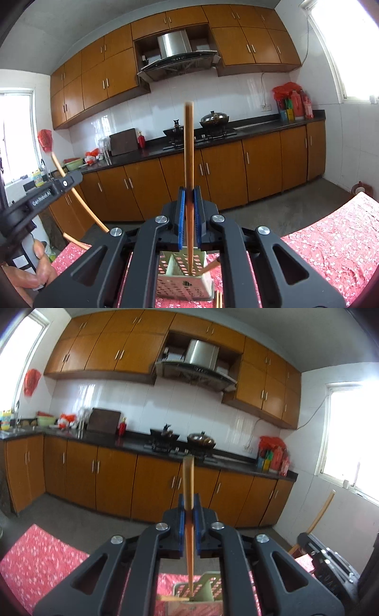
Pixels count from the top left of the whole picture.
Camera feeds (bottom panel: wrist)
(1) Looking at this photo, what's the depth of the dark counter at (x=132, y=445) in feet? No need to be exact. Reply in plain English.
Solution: Somewhere near 4ft.
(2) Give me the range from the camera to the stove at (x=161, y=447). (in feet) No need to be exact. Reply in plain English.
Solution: Somewhere near 5ft.
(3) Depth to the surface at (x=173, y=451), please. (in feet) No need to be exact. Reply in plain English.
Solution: Depth: 4ft.
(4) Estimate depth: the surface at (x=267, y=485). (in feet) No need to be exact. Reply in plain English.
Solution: Approximately 5ft.
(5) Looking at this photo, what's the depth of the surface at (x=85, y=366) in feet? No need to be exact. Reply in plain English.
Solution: It's about 3ft away.
